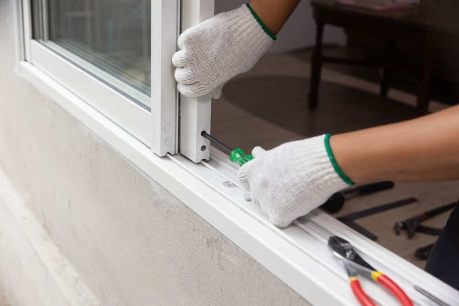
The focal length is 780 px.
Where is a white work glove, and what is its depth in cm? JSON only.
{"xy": [292, 179], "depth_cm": 132.7}
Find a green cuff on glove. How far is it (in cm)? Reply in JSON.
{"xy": [335, 162], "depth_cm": 129.8}
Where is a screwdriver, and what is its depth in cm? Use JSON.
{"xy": [232, 153], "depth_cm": 151.0}
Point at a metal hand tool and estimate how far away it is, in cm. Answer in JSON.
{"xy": [372, 211], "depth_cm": 257.6}
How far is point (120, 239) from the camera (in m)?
1.744
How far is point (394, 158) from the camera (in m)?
1.251
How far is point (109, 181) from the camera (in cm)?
173.5
